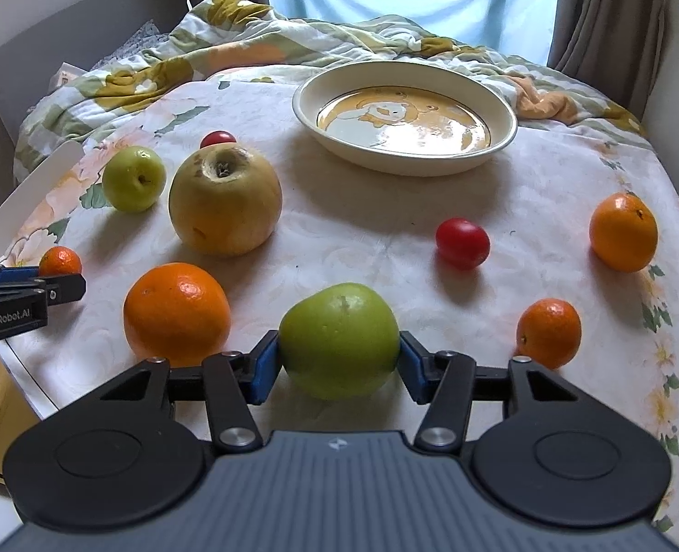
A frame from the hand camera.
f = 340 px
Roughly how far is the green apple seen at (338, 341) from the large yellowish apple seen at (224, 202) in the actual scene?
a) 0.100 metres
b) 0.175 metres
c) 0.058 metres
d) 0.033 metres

a

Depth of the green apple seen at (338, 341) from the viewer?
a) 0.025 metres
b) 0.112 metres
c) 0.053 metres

b

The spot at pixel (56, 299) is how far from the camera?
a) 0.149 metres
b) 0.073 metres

a

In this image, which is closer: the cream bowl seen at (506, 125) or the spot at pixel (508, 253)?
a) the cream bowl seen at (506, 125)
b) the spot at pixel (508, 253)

b

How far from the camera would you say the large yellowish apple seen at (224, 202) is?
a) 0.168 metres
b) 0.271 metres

a

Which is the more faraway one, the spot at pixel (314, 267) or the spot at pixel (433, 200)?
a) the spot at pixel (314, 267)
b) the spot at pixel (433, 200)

b

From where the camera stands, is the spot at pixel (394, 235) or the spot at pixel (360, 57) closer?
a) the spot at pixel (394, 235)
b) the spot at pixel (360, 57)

a

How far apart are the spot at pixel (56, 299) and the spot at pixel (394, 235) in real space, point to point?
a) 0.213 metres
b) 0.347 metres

a

